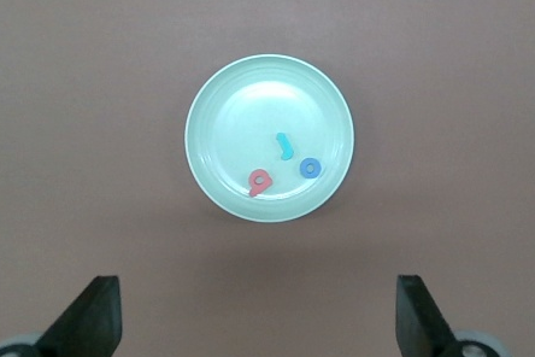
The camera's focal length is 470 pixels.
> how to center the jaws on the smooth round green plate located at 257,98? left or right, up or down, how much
left 2.9 centimeters, then up 4.0 centimeters
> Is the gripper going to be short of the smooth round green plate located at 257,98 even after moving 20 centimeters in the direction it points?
yes
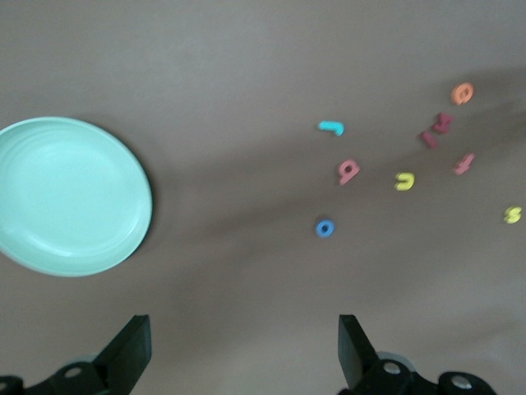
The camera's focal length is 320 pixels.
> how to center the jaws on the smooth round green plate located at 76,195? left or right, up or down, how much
left 23.1 centimeters, then up 4.8 centimeters
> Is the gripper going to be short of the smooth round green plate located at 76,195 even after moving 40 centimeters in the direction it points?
no
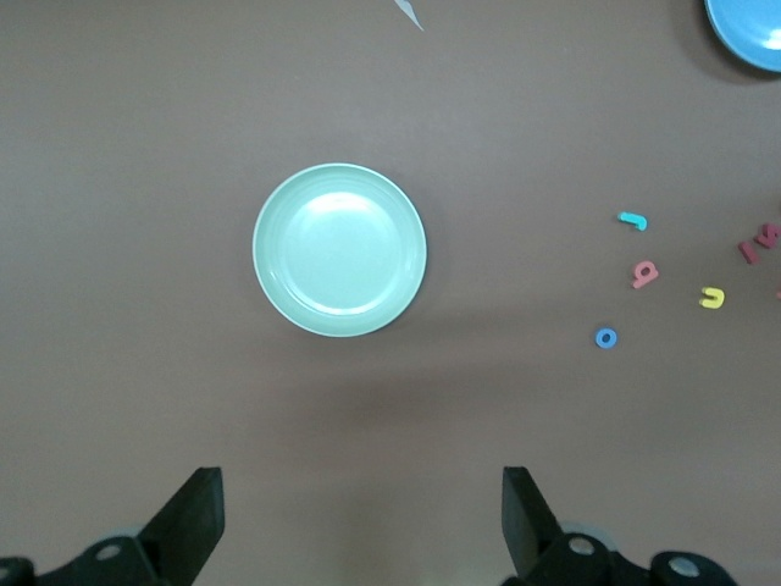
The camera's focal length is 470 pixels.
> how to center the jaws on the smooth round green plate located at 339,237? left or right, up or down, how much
left 5.4 centimeters, then up 9.9 centimeters
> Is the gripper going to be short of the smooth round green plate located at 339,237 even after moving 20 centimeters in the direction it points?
yes
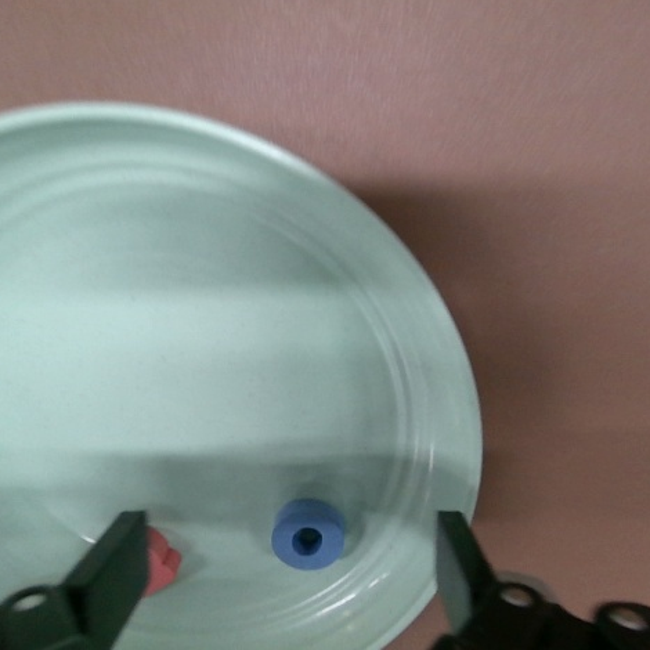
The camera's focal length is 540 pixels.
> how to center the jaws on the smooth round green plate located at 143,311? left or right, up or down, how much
left 4.6 centimeters, then up 6.6 centimeters
